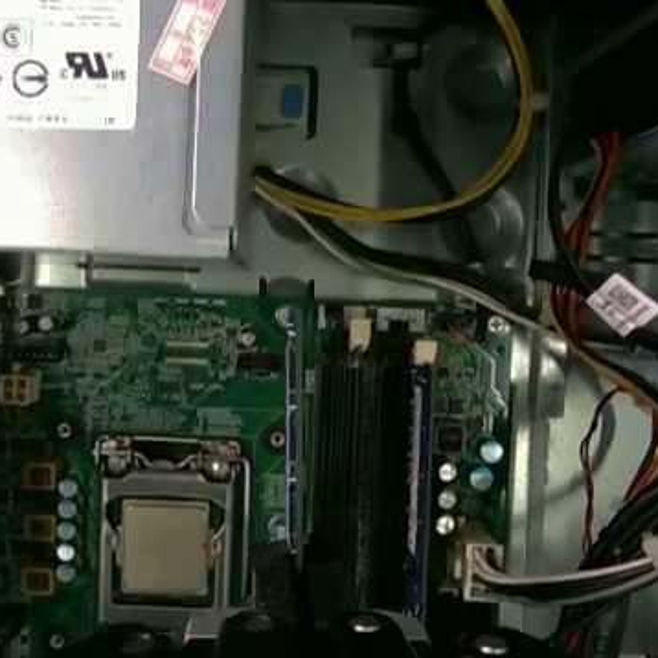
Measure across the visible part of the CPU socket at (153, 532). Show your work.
True size ~ 4.9 cm
Edges: (102, 532), (245, 532)
Size in pixels = 245 - 102 = 143 px
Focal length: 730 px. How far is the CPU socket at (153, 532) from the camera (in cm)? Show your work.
Depth = focal length * true size / size in pixels = 730 * 4.9 / 143 = 25.0 cm
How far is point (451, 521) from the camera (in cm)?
24.2
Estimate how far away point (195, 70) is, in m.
0.112
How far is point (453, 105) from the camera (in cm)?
26.2
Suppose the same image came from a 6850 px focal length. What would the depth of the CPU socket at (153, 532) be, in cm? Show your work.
Depth = focal length * true size / size in pixels = 6850 * 4.9 / 143 = 234.7 cm
